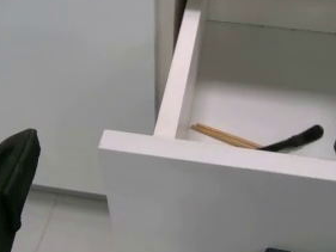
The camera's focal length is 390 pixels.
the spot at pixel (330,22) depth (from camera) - 0.632 m.
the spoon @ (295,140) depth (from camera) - 0.484 m.
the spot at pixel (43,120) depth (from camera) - 0.593 m.
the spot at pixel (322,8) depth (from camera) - 0.618 m.
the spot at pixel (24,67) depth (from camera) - 0.527 m.
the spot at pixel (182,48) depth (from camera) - 0.393 m.
